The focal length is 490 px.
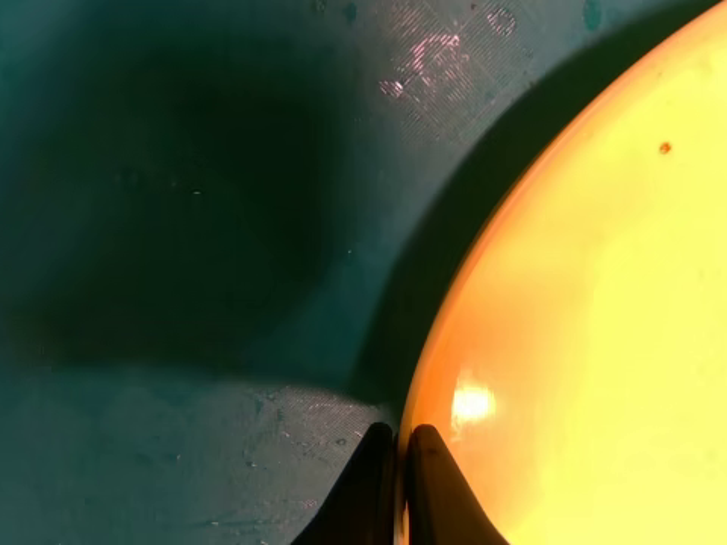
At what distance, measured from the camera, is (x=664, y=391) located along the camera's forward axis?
4.31 inches

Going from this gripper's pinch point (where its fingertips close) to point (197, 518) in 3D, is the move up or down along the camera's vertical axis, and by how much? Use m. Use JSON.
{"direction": "down", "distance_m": 0.021}

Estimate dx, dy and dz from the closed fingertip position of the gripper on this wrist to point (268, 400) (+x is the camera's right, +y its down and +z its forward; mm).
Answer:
(-26, -7, 10)

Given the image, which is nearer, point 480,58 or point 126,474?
point 480,58

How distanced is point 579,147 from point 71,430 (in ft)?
0.375

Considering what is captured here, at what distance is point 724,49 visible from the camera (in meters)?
0.085

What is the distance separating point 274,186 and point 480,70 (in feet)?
0.140

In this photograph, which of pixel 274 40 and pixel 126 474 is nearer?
pixel 274 40

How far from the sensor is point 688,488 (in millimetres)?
119

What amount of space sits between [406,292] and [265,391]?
36 millimetres

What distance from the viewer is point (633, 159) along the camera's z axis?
0.092 meters

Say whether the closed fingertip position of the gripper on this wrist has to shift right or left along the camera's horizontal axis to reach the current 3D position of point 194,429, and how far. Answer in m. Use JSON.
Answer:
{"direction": "left", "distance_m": 0.042}

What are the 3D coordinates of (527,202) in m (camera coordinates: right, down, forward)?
(0.032, -0.013, 0.092)

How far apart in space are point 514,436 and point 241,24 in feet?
0.315

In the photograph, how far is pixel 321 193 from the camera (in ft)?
0.301

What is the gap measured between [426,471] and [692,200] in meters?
0.077

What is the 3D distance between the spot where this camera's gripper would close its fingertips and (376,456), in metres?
0.018

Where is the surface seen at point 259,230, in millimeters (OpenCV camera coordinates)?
(-19, -8, 93)

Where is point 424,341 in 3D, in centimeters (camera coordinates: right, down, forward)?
(1.3, 1.4, 10.1)

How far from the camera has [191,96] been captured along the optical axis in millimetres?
85

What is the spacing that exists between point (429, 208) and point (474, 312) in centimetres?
2.3

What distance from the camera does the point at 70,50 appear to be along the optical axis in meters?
0.082

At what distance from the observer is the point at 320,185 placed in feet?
0.299

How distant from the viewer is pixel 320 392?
4.13 inches
